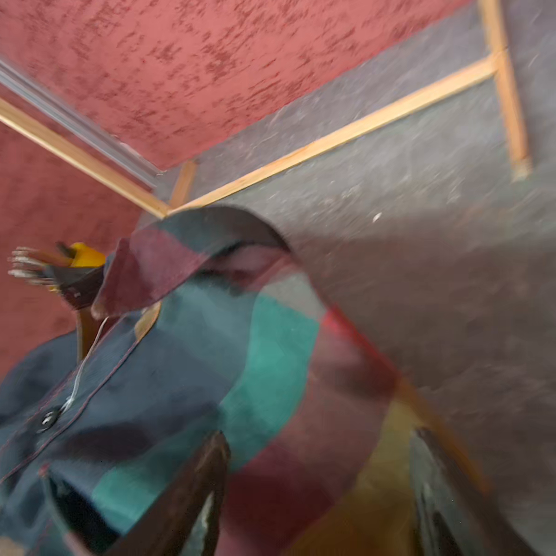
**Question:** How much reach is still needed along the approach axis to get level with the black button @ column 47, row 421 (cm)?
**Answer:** 6.1 cm.

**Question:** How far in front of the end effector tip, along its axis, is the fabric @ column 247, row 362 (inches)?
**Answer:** 2.3 in.

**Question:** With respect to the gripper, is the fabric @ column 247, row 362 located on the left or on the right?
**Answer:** Left.

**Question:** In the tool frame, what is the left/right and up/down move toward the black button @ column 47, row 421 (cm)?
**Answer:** Left: 15.6 cm, then down: 6.5 cm.

